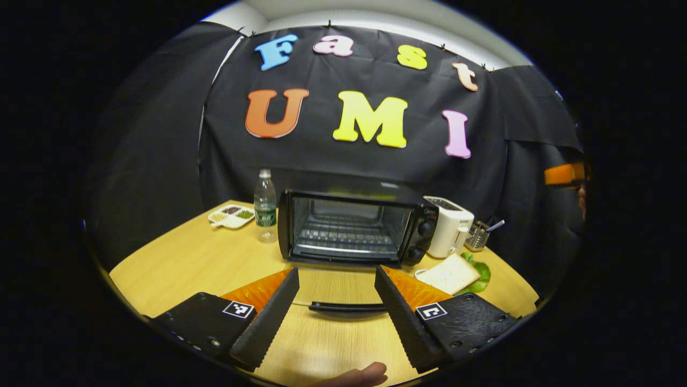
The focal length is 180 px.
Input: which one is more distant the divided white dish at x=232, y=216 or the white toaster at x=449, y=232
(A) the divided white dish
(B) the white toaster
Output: A
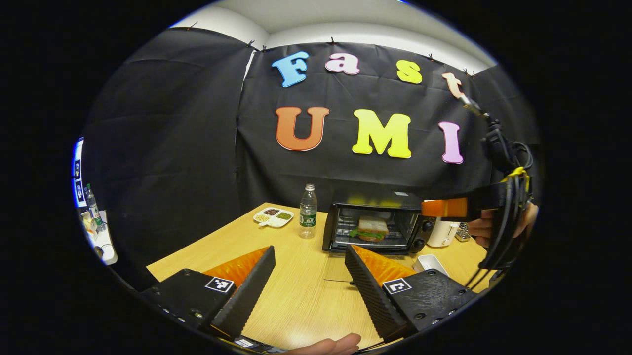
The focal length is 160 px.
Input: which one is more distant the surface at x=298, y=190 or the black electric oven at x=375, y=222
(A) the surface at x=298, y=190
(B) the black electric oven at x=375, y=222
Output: A
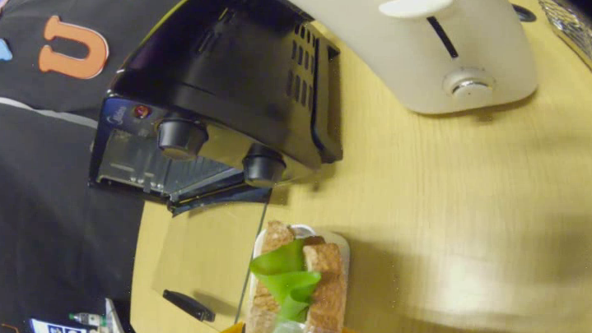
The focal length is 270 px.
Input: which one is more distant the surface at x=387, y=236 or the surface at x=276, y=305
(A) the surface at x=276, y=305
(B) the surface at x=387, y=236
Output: B
